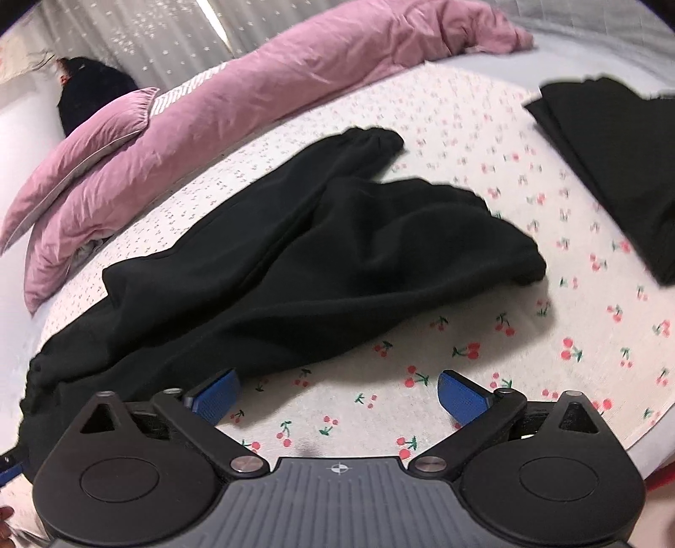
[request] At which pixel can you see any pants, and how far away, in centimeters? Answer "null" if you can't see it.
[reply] <317, 252>, 22 centimeters
